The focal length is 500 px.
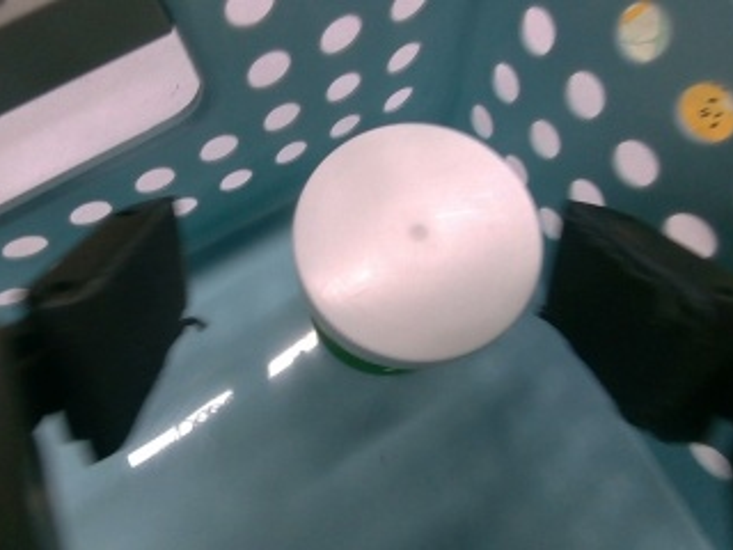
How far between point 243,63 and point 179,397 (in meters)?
0.085

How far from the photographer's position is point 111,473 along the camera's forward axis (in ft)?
0.402

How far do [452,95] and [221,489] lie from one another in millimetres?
115

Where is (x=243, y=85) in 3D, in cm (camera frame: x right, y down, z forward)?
(-2.3, -3.5, 9.1)

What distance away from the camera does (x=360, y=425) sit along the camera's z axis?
0.127m

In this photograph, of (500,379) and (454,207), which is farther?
(500,379)

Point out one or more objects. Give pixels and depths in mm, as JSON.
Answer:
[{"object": "basket", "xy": [582, 104], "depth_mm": 93}, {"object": "white-capped bottle", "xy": [418, 260], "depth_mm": 80}]

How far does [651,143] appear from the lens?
0.275ft

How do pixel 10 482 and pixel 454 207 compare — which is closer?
pixel 10 482

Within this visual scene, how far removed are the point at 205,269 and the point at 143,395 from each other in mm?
63

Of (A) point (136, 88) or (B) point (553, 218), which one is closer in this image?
(B) point (553, 218)

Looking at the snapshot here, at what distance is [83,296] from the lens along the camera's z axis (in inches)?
2.36

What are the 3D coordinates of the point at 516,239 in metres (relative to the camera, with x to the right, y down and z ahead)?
(0.024, -0.006, 0.081)

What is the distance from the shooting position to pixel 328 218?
0.081m

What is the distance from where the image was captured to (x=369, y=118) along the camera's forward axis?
0.406 ft

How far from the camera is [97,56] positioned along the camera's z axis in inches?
2.69

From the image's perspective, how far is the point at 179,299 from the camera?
8.8 centimetres

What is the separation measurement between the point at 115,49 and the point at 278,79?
0.032 metres
